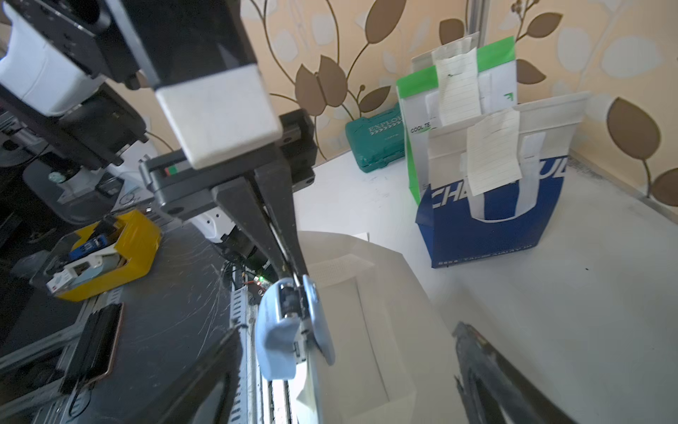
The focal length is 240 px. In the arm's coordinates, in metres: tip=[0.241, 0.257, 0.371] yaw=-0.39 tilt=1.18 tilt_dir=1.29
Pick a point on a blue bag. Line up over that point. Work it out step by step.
Blue bag: at (492, 220)
Spot straight below the gripper: (405, 403)
Error right in the image ≈ 0.177 m
Error up in the image ≈ 0.214 m
Image right, in the arm's axes = (cos(yaw), sin(yaw)) = (cos(-0.39), sin(-0.39)) = (0.925, -0.380)
Image up, in the arm's axes = (-sin(yaw), cos(yaw)) = (0.380, 0.925)
Move = error right × image right + error up × image up = 0.177 × (0.925, -0.380) + 0.214 × (0.380, 0.925) = (0.245, 0.131) m
Goal = tip + move = (0.241, 0.257) + (0.245, 0.131) = (0.486, 0.388) m
Distance to move = √(0.245² + 0.131²) = 0.278 m
Lined up already (within 0.02 m)? 0.278 ≥ 0.02, so no
